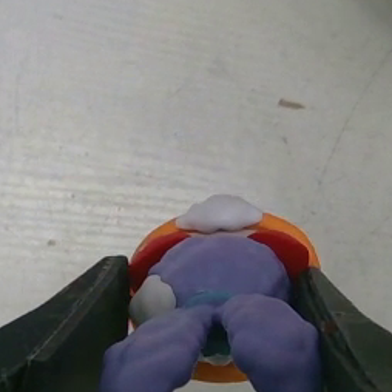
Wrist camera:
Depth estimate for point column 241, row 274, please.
0.131 m
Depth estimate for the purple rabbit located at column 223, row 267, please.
0.132 m
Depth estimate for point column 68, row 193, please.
0.267 m
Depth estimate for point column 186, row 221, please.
0.153 m
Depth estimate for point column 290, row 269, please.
0.149 m
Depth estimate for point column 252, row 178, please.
0.275 m
